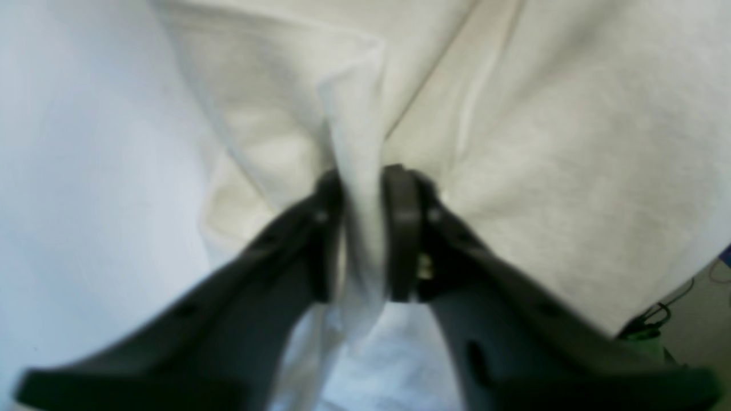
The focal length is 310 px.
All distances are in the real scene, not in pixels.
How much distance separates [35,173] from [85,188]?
0.024 metres

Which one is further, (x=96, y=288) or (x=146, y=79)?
(x=96, y=288)

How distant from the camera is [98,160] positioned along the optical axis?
12.2 centimetres

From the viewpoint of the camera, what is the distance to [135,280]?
14.2 centimetres

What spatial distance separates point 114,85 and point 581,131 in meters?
0.175

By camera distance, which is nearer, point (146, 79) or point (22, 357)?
point (146, 79)

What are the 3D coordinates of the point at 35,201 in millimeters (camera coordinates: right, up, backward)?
(-148, 3, -134)

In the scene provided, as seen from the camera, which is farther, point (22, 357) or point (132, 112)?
point (22, 357)

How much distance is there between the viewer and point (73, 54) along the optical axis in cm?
10.8

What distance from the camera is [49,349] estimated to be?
0.171 m

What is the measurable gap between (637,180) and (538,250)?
0.049m

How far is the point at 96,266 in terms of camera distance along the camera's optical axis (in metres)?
0.143

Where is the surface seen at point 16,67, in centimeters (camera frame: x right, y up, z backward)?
(-13.3, 5.3, -11.2)

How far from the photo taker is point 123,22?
10.2cm

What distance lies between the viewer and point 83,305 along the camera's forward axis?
0.153 meters

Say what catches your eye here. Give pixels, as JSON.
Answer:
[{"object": "shirt", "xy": [354, 142]}]

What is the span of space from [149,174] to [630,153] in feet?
0.626

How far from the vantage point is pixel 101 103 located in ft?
0.372
